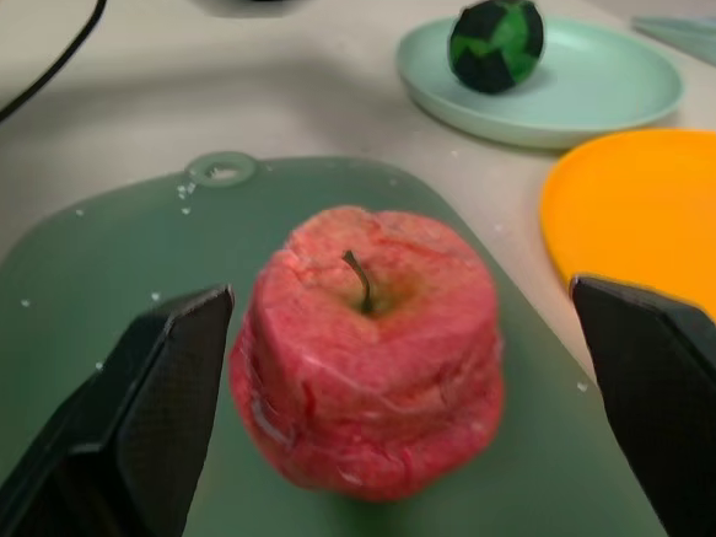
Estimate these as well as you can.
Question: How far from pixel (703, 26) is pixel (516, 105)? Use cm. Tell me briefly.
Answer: A string stretched from pixel (516, 105) to pixel (703, 26) would measure 24.0 centimeters.

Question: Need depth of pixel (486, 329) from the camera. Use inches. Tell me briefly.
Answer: Pixel (486, 329) appears at a camera distance of 4.6 inches.

